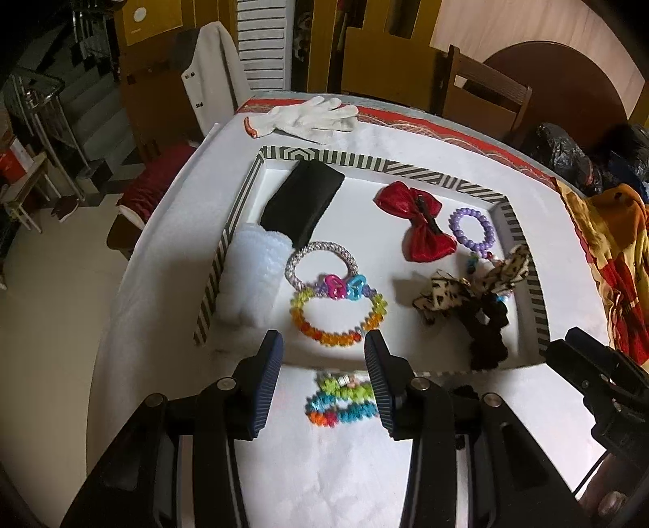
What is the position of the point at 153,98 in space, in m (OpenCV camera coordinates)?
(-0.613, -0.620, 0.559)

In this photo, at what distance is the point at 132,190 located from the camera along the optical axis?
679mm

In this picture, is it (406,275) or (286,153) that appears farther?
(286,153)

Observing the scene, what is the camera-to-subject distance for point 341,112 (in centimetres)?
36.9

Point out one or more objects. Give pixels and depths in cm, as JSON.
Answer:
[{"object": "white glove", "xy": [310, 115], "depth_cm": 35.3}, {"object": "striped tray", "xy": [406, 167], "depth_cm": 26.6}]

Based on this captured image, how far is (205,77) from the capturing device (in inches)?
21.91

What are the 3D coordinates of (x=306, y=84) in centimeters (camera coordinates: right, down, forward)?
(-7.9, -76.5, 80.4)

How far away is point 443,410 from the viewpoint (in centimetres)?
6.1

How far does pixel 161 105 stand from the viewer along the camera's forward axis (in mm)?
598

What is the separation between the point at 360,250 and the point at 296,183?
0.09m

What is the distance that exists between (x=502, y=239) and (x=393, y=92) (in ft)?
2.47

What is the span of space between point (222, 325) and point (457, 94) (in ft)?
3.09

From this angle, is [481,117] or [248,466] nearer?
[248,466]

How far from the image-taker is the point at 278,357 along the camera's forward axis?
0.356ft

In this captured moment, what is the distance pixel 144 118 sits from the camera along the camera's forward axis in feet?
1.97

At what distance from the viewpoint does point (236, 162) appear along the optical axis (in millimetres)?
295

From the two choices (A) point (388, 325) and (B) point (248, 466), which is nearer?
(B) point (248, 466)

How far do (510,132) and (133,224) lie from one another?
1446 mm
